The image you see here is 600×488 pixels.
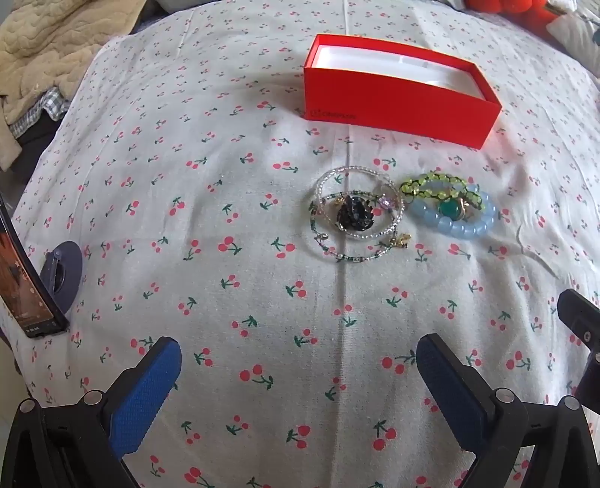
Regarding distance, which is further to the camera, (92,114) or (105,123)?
(92,114)

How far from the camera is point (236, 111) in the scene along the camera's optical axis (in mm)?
248

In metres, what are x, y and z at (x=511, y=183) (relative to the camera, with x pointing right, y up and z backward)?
(0.197, 0.064, -0.194)

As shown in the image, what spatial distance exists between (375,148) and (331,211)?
0.256 ft

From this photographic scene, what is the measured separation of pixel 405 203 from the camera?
0.193 m

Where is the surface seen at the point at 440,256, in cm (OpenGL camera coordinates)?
(9.5, -0.3, -16.9)

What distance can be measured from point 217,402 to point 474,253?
0.638ft

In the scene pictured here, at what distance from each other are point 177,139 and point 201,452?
0.270 meters

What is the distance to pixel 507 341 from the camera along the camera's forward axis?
130 mm

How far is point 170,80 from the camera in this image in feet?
1.035

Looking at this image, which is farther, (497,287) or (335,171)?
(335,171)

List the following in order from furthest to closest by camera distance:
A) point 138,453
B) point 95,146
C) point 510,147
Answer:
point 95,146, point 510,147, point 138,453

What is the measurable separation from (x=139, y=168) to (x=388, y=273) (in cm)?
24.6

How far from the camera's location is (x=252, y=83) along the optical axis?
273mm

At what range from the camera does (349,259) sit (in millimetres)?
173

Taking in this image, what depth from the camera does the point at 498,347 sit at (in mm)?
130

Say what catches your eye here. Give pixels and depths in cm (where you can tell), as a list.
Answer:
- dark stone ring [354,217]
- cherry-print sheet [224,187]: 20.7 cm
- pale blue bead bracelet [456,225]
- lime bead strand [435,187]

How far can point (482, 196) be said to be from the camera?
0.627ft
